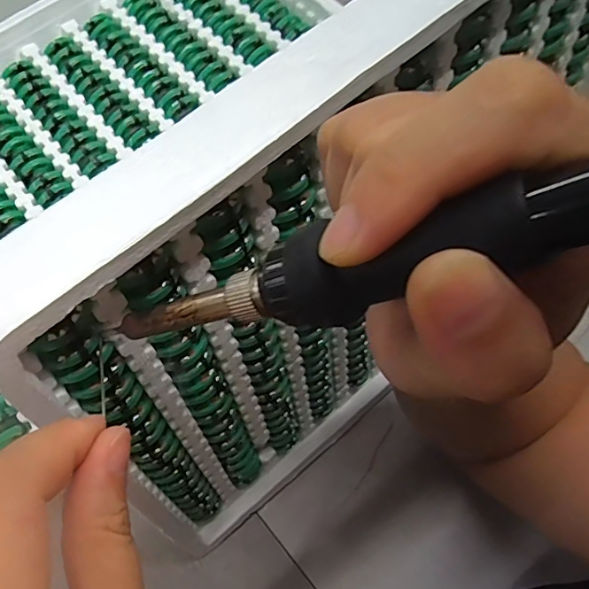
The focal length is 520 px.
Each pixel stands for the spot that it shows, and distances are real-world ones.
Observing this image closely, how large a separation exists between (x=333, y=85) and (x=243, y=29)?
221mm

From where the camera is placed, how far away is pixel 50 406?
0.497 feet

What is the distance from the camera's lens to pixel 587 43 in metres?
0.313

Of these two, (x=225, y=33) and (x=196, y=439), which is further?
(x=225, y=33)

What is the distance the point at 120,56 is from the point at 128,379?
0.812ft

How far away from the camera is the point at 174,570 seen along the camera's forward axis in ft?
1.057

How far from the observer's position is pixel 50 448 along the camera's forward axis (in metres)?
0.107

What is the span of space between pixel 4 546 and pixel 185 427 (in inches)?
5.84

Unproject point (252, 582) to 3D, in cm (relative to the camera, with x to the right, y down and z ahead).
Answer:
(-2.9, 18.6, 33.0)

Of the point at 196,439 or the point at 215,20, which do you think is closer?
the point at 196,439

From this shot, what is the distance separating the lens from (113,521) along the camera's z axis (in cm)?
11.6

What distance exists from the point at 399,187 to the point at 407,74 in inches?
5.40

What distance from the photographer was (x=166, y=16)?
0.354 m

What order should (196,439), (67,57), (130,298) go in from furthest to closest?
1. (67,57)
2. (196,439)
3. (130,298)

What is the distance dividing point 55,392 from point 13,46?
280 millimetres

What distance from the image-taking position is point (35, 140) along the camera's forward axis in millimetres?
303

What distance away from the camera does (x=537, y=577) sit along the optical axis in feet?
1.128

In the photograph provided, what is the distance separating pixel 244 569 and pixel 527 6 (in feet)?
1.110

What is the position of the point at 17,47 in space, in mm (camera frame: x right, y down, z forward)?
(-188, -166, 328)

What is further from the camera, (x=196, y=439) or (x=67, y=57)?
(x=67, y=57)

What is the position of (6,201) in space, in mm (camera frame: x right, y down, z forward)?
(-171, -55, 284)

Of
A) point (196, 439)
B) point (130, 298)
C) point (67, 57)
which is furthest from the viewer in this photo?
point (67, 57)

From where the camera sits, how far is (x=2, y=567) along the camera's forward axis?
85 millimetres
